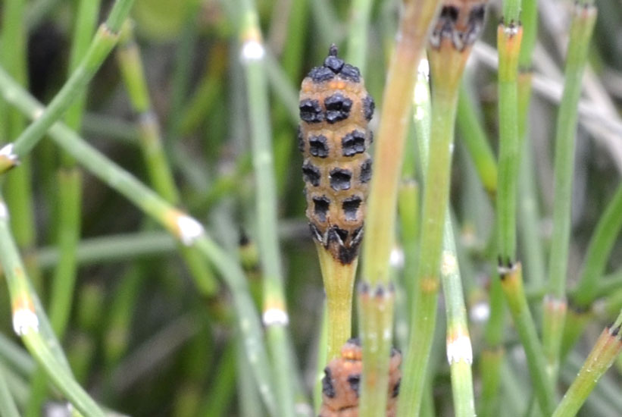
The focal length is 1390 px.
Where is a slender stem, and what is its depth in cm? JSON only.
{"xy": [432, 217], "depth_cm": 7.2}
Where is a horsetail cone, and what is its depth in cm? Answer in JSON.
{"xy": [336, 154], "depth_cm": 7.9}
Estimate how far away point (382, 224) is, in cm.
6.7
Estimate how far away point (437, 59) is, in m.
0.069
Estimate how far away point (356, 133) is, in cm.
8.0
